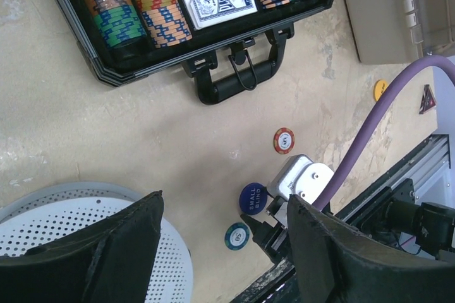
Q1. Report the distance the toolbox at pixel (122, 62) lies ahead of the fingertips along the gripper's heading. A rough figure will do. Tell me briefly.
A1. About 147mm.

Q2. how much do we shift the wrist sideways to center the fingers on the toolbox
A rough figure will do. Tell me briefly.
A2. I'd say 99mm to the left.

Q3. Looking at the image, is the red chip situated on the gripper's left or right? Tell me briefly.
A3. Easy: right.

Q4. Give the along-axis distance from the fingertip plane to the red chip. A rough figure will do. Tell me briefly.
A4. The red chip: 211mm.

